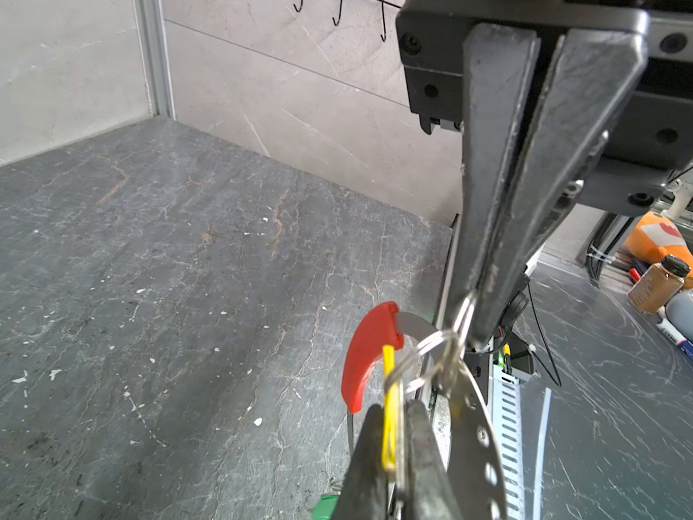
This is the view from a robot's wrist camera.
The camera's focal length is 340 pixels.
(1) If depth keying removed only the more distant of the yellow key at 389,433 and the red sleeve at 366,360, would the red sleeve at 366,360 disappear from the picture? Answer in JSON.
Solution: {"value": "yes"}
(2) Of the red sleeve at 366,360 and the yellow key at 389,433, is the yellow key at 389,433 the one that isn't nearer the camera? Answer in JSON.
Solution: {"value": "no"}
